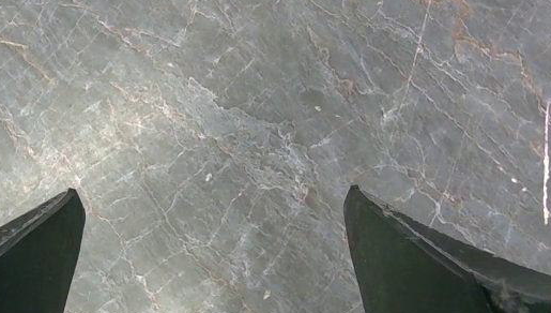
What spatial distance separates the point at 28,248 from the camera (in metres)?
0.098

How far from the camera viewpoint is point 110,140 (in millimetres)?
265

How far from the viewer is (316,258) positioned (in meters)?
0.263

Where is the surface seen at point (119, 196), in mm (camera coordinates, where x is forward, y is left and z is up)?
(261, 91, -23)

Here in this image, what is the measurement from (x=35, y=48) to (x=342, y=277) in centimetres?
22.8

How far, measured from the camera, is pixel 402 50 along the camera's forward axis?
280 millimetres

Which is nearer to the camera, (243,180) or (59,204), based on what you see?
(59,204)

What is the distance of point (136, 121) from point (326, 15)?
0.426ft

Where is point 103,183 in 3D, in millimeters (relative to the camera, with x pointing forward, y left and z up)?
(262, 101, -16)

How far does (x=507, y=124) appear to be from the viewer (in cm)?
27.7

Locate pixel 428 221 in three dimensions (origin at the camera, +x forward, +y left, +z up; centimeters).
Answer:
(26.8, -8.3, -3.6)

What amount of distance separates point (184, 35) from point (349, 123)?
0.364 feet

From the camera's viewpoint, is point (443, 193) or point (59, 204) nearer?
point (59, 204)

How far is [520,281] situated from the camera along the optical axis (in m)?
0.082

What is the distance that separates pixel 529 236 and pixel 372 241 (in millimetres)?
183

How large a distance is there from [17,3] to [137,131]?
11.5cm

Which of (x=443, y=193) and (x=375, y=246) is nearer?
(x=375, y=246)

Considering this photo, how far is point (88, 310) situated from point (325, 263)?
137mm

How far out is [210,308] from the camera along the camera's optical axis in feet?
0.841

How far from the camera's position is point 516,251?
10.58 inches

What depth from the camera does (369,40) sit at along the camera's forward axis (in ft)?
0.917
